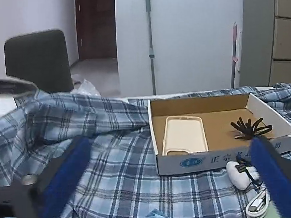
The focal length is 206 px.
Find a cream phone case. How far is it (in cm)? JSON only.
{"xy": [184, 134], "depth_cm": 37.2}
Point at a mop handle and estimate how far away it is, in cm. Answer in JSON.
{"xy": [150, 34], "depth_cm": 143.1}
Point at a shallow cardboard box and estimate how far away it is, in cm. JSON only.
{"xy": [271, 112], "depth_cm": 37.6}
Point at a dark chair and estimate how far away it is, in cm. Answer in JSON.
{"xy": [37, 61], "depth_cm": 87.9}
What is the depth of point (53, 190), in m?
0.064
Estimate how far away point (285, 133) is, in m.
0.323
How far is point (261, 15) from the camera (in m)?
1.175
